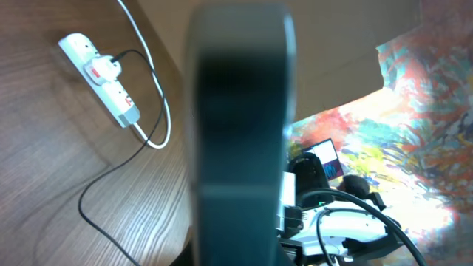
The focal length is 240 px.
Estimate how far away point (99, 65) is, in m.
0.449
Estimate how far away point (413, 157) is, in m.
2.711
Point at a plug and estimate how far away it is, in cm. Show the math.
Position in the image: (102, 70)
Edge pixels: (91, 79), (112, 62)
Apparent span = √((112 - 91)² + (79 - 62)²) = 27 px
Real span ≈ 5.0 cm
Distance = focal length × real span / apparent span = 240 × 5.0 / 27 = 44.4 cm
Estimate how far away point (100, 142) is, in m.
0.457
